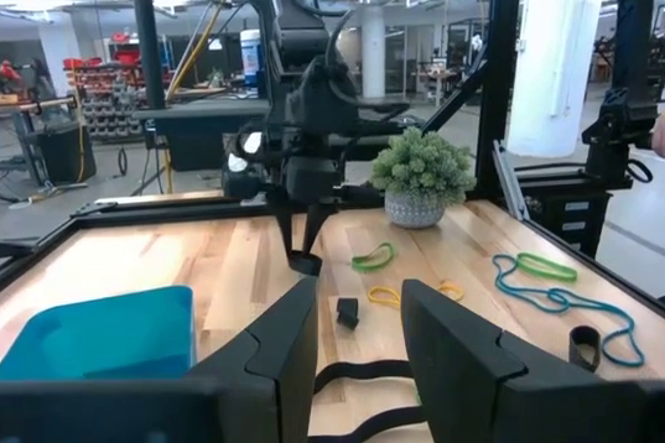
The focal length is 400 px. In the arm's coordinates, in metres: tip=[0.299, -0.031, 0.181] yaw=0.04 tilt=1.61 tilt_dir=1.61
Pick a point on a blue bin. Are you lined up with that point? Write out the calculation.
Blue bin: pixel (115, 338)
Going straight down, the gripper lands: below the image
Error right in the image ≈ -0.199 m
Error up in the image ≈ 0.207 m
Image right, in the arm's axes = (cos(yaw), sin(yaw)) = (cos(0.04), sin(0.04)) = (0.999, 0.040)
Image up, in the arm's axes = (-sin(yaw), cos(yaw)) = (-0.040, 0.999)
Move = error right × image right + error up × image up = -0.199 × (0.999, 0.040) + 0.207 × (-0.040, 0.999) = (-0.207, 0.199) m
Target = tip + move = (0.299, -0.031) + (-0.207, 0.199) = (0.092, 0.168) m
Distance to move = √((-0.207)² + 0.199²) = 0.287 m
Lined up (within 0.02 m)? 0.287 ≥ 0.02, so no
